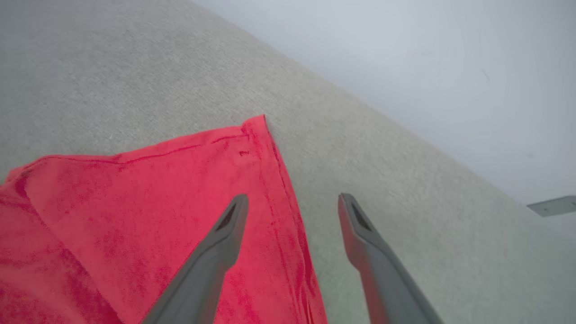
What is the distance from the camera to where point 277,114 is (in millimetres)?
244

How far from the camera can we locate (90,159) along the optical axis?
19.6 cm

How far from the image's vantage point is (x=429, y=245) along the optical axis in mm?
208

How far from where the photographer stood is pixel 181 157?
211 millimetres

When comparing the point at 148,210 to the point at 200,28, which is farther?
the point at 200,28

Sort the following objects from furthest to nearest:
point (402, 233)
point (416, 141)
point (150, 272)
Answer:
point (416, 141) > point (402, 233) > point (150, 272)

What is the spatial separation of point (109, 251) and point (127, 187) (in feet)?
0.173

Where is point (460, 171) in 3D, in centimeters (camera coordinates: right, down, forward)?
(20.0, 1.2, 24.8)

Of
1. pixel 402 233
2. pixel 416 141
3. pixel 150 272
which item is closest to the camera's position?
pixel 150 272

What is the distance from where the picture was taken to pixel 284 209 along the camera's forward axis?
0.199 meters

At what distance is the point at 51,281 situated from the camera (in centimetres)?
16.2

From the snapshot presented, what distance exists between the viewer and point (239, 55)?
275mm

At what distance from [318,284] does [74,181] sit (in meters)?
0.230

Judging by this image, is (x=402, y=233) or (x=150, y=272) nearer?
(x=150, y=272)

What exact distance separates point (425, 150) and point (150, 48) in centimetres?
35.2

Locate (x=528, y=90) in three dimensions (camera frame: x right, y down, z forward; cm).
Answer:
(32.1, -9.4, 27.4)

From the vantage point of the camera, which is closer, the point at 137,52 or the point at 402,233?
the point at 402,233

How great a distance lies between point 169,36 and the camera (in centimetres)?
28.0

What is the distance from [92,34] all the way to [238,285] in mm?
349

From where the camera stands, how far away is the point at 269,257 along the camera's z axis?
18.4 centimetres

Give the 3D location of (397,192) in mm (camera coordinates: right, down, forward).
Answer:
(114, 32, 225)

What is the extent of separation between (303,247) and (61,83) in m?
0.319

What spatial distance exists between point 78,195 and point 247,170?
14.6 cm
